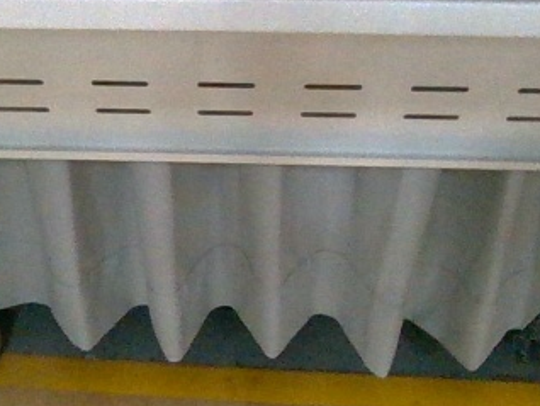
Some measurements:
Q: What's the camera depth reading for the spot at (287, 131)?
1: 62 cm
2: 229 cm
3: 439 cm
4: 119 cm
A: 1
Q: From the camera, how far is the spot at (292, 362)?
1: 138 cm
2: 232 cm
3: 82 cm
4: 391 cm
A: 3
Q: From the camera, how far is the spot at (257, 133)?
1: 62 cm
2: 140 cm
3: 93 cm
4: 210 cm
A: 1
Q: checking depth order, the spot at (168, 325) or the spot at (214, 55) nearer the camera?
1: the spot at (214, 55)
2: the spot at (168, 325)
A: 1
Q: Can you measure the spot at (376, 291) to the spot at (292, 362)?
1: 50 cm
2: 14 cm
3: 8 cm
4: 27 cm
A: 2
Q: In this picture, how far from the camera is the spot at (376, 291)?
1: 10 cm
2: 76 cm
3: 39 cm
4: 20 cm
A: 2
Q: I need to know if the spot at (163, 383) is closer than 200 cm to the camera.
1: Yes
2: No
A: 1
